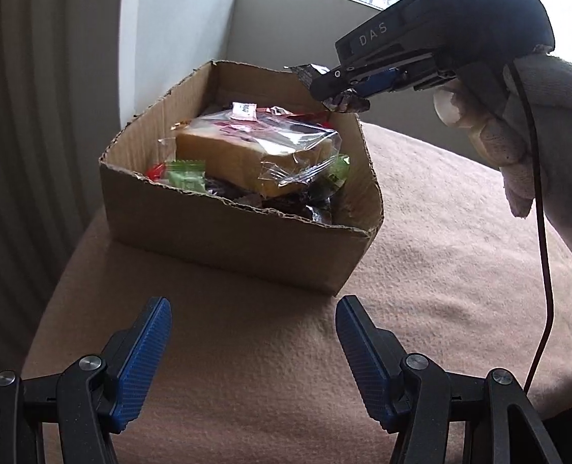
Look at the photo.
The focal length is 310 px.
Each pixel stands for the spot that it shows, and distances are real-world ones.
1. what is distance between point (x=138, y=120) and point (x=308, y=290)
About 162 millimeters.
2. the depth at point (x=138, y=120)?
About 187 millimeters.
3. From this vantage point, how far off is point (x=258, y=304)?
About 184 millimeters.
4. Kindly provide the distance between point (x=431, y=215) and point (x=304, y=353).
About 223 millimeters.
5. Does point (x=304, y=353) or point (x=308, y=290) sit farther from the camera?
Point (x=308, y=290).
